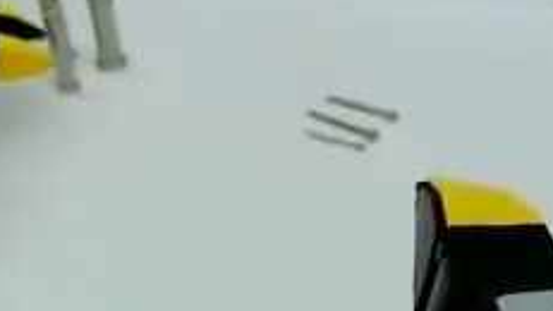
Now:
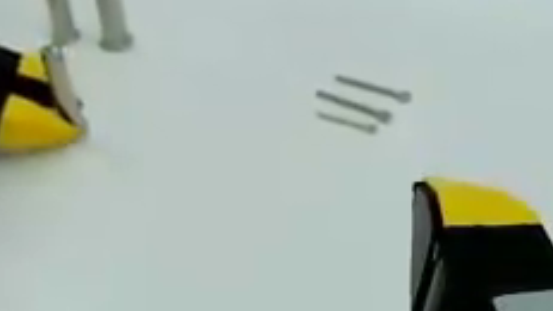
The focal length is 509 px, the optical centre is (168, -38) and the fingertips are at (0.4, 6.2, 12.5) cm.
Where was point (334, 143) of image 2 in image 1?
[325, 161]
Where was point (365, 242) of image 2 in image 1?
[354, 256]
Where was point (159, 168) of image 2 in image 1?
[152, 184]
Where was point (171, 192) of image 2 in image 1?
[164, 207]
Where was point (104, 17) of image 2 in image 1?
[99, 38]
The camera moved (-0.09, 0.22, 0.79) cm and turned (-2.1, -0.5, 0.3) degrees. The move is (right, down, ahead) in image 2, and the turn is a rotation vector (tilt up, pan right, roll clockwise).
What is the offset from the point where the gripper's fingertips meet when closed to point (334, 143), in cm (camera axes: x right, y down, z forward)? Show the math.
Match in image 1: (325, 161)
Lens distortion: too large to triangulate
Estimated depth ~ 26.4 cm
Right of the camera ~ 9.4 cm
Down from the camera ~ 10.2 cm
From the fingertips = (right, down, depth) - fingertips = (9.4, 10.2, 26.4) - (0.4, 6.2, 12.5) = (9.0, 4.0, 13.9) cm
Between the fingers? no
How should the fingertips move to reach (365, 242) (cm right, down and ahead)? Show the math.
Match in image 1: (354, 256)
Lens distortion: too large to triangulate
Estimated depth ~ 19.8 cm
Right of the camera ~ 9.1 cm
Down from the camera ~ 13.0 cm
From the fingertips = (right, down, depth) - fingertips = (9.1, 13.0, 19.8) - (0.4, 6.2, 12.5) = (8.7, 6.8, 7.3) cm
Between the fingers? no
